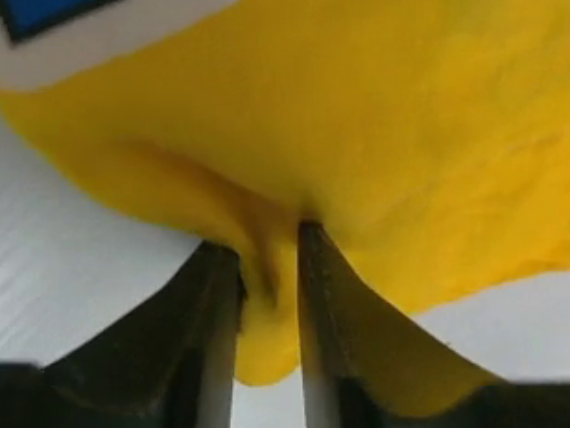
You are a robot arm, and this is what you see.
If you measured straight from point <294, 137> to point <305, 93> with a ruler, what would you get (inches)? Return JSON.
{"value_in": 0.3}

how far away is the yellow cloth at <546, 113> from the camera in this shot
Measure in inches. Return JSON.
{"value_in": 5.3}

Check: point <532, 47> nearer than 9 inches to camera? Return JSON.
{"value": true}

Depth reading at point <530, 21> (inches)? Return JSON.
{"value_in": 4.7}

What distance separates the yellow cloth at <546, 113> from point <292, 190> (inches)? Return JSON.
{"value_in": 2.0}

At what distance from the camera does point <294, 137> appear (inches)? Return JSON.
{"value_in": 4.8}

